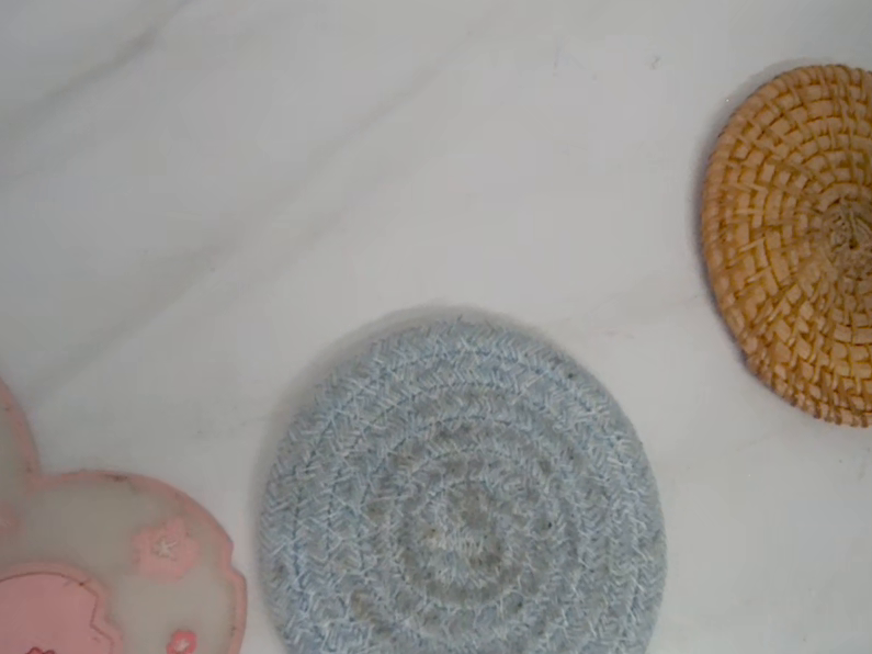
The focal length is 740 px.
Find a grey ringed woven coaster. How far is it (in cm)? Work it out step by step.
Position in the image: (459, 532)
Opposite edges: (272, 616), (646, 461)
Span in pixels = sqrt((646 - 272)^2 + (616 - 461)^2) = 405 px
Real span: about 10.5 cm
Distance = focal length * real span / span in pixels = 740 * 10.5 / 405 = 19.2 cm
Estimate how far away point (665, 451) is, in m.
0.210
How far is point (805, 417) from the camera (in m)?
0.223
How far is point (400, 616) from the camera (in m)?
0.183
